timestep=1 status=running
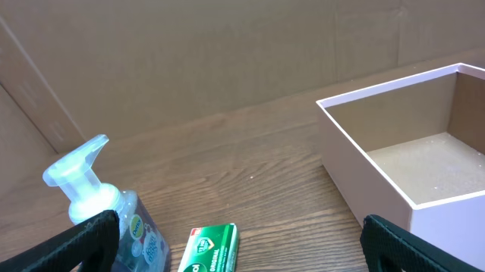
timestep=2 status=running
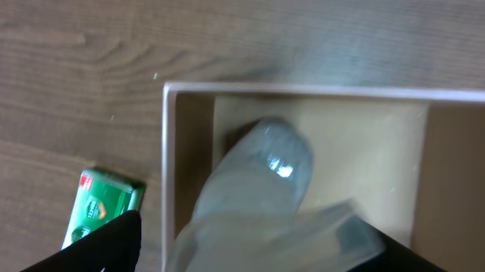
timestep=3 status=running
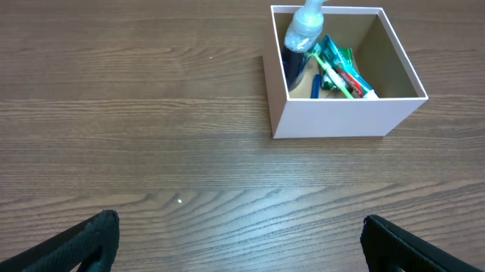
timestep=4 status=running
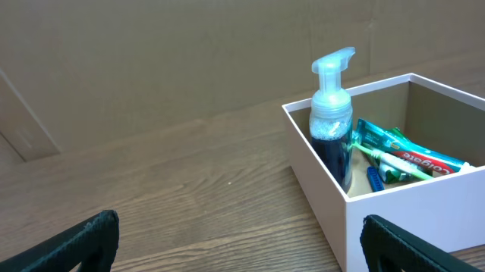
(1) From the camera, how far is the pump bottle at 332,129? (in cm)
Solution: 26.3
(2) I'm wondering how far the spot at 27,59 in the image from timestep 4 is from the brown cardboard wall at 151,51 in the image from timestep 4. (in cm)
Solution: 25.9
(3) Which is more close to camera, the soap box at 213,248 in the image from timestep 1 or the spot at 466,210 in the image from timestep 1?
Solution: spot at 466,210 in the image from timestep 1
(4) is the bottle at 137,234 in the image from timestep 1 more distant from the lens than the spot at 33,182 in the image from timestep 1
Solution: no
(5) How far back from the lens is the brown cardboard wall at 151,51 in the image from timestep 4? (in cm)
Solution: 53.6
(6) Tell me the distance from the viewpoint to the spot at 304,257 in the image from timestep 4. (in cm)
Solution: 25.4
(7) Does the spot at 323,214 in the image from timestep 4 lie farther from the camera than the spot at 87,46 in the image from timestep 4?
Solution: no
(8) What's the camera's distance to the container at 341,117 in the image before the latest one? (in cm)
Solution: 33.7
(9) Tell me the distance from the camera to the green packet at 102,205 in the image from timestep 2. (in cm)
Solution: 22.4
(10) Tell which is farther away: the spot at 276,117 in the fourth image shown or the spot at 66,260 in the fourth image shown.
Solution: spot at 276,117 in the fourth image shown
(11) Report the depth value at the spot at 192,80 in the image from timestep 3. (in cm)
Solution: 43.6
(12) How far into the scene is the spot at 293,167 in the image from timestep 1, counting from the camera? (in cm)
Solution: 37.7
